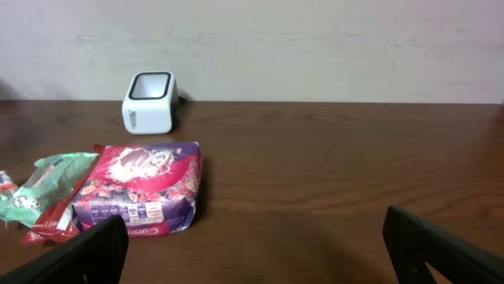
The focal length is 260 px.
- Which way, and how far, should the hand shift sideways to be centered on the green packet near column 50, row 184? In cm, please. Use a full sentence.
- Laterally, the green packet near column 50, row 184 lies away from the gripper tips by 24.4 cm to the left.
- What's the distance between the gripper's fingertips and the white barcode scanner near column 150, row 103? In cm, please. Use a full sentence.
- The gap between the jaw tips and the white barcode scanner near column 150, row 103 is about 42.0 cm.
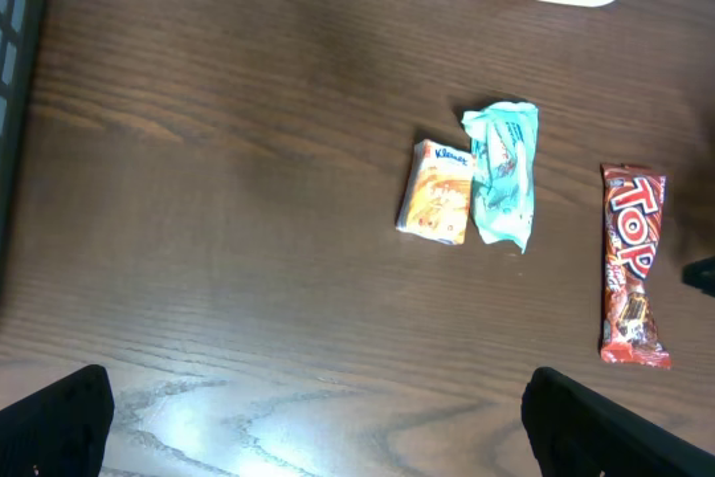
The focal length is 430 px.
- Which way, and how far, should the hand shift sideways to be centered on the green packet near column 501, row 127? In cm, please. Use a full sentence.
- Laterally, the green packet near column 501, row 127 lies away from the gripper tips by 14.4 cm to the right.
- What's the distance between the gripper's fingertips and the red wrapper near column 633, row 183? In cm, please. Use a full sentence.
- The gap between the jaw tips and the red wrapper near column 633, row 183 is about 40.4 cm.
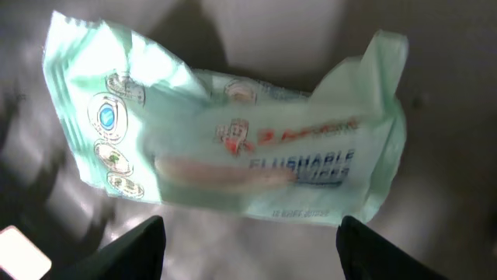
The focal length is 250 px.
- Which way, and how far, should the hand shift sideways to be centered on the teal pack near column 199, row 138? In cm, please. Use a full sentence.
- Laterally, the teal pack near column 199, row 138 lies away from the gripper tips by 1.6 cm to the left.
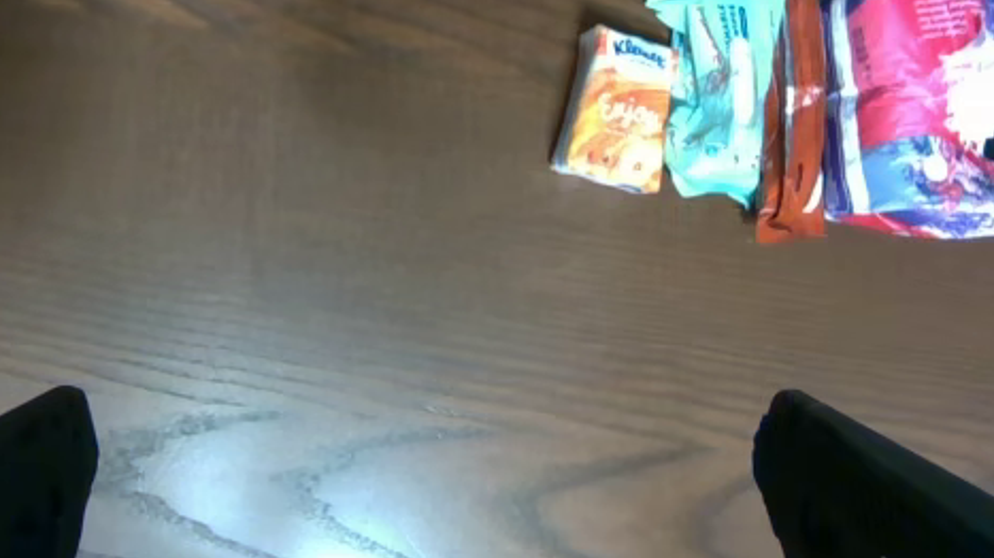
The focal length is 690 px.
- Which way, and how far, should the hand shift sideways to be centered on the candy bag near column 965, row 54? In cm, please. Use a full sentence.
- Laterally, the candy bag near column 965, row 54 lies away from the gripper tips by 26.1 cm to the right.
